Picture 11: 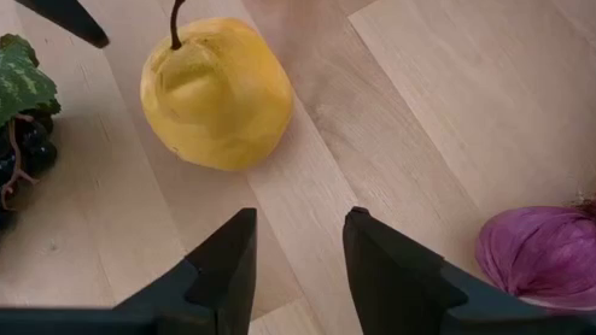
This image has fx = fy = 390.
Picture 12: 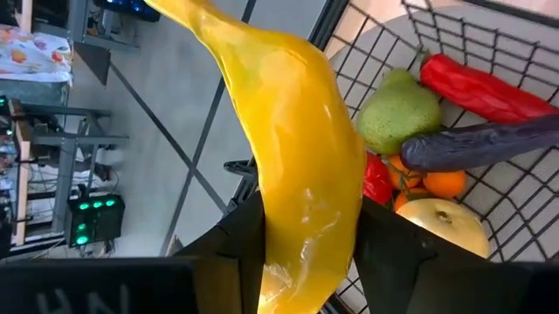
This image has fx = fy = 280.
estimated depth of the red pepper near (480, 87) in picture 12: 25.6 centimetres
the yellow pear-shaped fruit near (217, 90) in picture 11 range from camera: 16.4 centimetres
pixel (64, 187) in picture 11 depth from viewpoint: 22.2 centimetres
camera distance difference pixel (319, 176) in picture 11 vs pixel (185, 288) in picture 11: 14.8 centimetres
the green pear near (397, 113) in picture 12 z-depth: 25.4 centimetres
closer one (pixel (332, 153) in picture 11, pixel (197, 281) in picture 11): pixel (197, 281) in picture 11
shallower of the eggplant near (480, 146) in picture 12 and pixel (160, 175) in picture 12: the eggplant near (480, 146) in picture 12
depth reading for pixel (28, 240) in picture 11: 21.7 centimetres
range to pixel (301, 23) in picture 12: 144.2 centimetres
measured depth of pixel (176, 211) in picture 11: 21.2 centimetres
